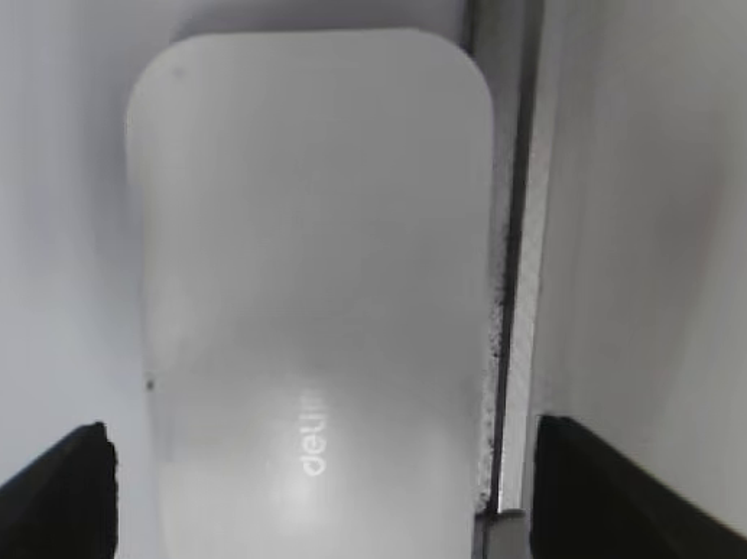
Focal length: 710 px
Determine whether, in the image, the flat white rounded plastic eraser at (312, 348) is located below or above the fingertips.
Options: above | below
above

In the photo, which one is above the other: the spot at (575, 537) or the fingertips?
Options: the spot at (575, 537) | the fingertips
the fingertips

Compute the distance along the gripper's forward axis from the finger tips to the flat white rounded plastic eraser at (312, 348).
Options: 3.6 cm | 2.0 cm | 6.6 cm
2.0 cm

